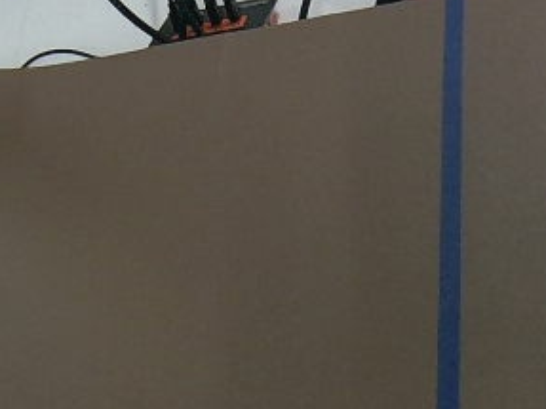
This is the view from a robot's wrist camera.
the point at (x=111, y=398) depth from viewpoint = 45.2 cm
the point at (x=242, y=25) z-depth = 65.2 cm
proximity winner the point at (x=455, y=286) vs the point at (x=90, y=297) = the point at (x=455, y=286)
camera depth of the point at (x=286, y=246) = 46.1 cm
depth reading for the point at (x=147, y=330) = 46.5 cm
